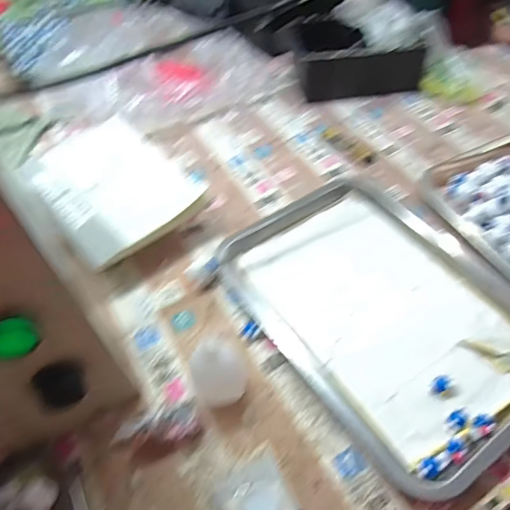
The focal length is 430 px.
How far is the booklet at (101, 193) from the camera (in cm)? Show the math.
Endpoints: (69, 241), (177, 164)
True size ≈ 15.0 cm
Apparent size = sqrt((177 - 69)^2 + (241 - 164)^2) = 133 px
Depth = focal length * true size / apparent size = 430 * 15.0 / 133 = 48.5 cm
